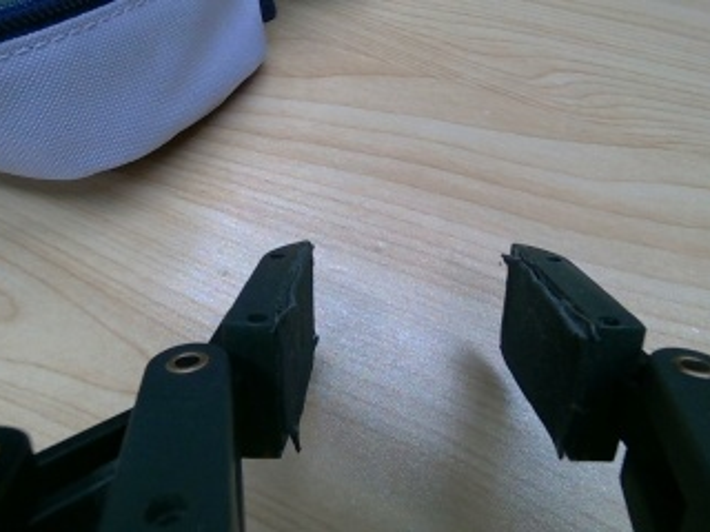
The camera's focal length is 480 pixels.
The camera's distance to the spot at pixel column 123, row 380 comes out to eleven centimetres.
The distance from the spot at pixel column 589, row 211 to the spot at pixel column 183, row 340 is twelve centimetres.
Seen from the camera, the spot at pixel column 478, row 455 lies at a depth of ten centimetres.
Looking through the camera, the spot at pixel column 54, row 267 is about thirteen centimetres away.
For the spot at pixel column 183, row 340 versus the spot at pixel column 369, row 63, closer to the camera is the spot at pixel column 183, row 340.
The distance separating the spot at pixel column 123, row 380 and the spot at pixel column 249, row 193 is roughly six centimetres.
